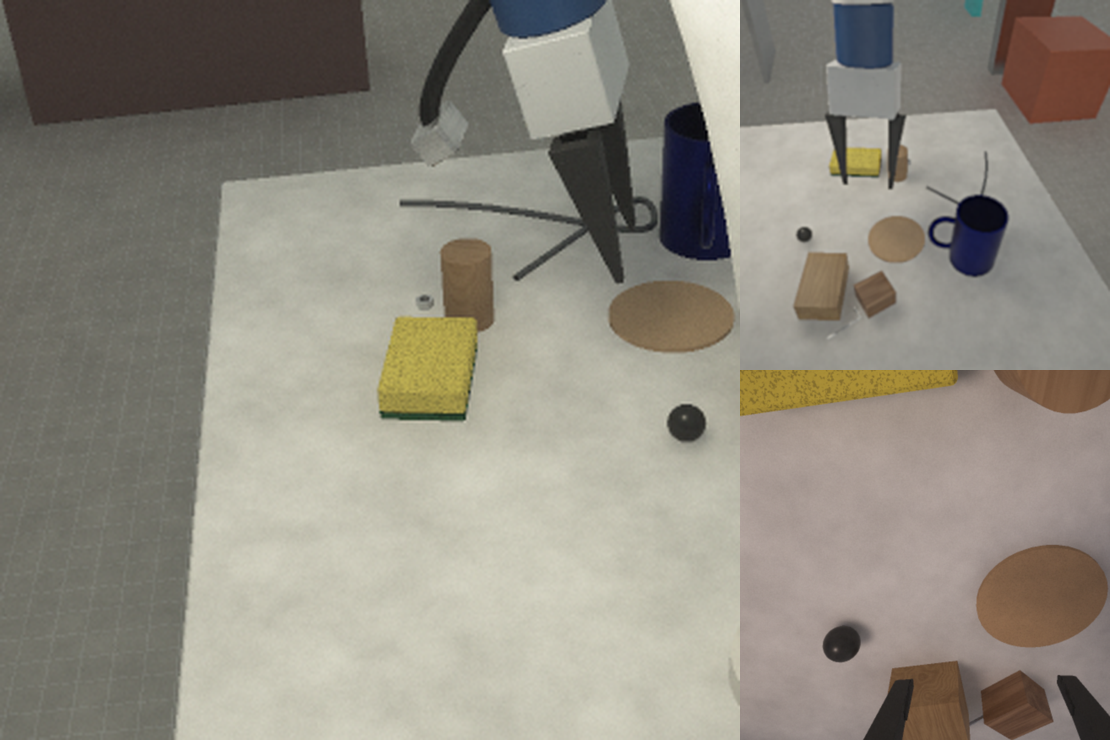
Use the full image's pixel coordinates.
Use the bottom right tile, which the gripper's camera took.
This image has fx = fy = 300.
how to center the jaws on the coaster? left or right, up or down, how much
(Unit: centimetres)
4.7 cm to the right, then 0.1 cm up
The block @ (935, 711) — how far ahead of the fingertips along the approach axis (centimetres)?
approximately 7.2 cm
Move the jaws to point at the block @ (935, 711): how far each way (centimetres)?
3.0 cm to the left, then 8.9 cm down
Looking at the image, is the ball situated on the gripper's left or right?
left
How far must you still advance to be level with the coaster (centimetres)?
approximately 8.4 cm
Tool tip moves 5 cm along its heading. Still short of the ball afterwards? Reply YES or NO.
YES
